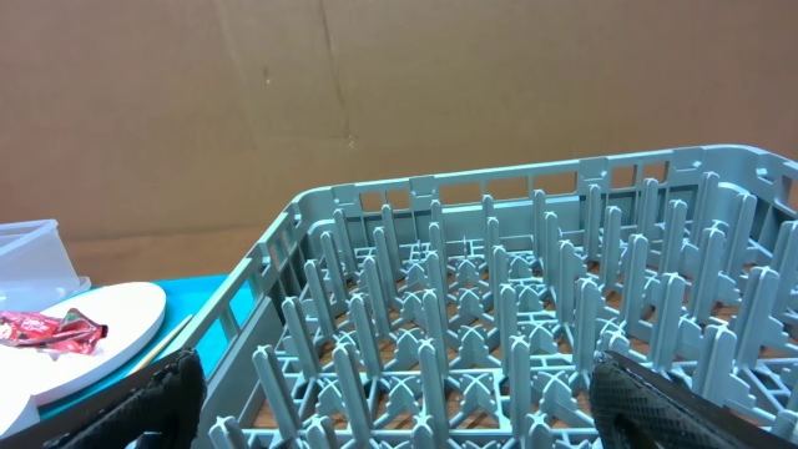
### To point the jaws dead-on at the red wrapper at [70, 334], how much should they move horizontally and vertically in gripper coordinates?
It's 31.1 centimetres left and 18.5 centimetres down in the gripper's frame.

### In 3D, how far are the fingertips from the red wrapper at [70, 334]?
About 42.8 centimetres from the red wrapper at [70, 334].

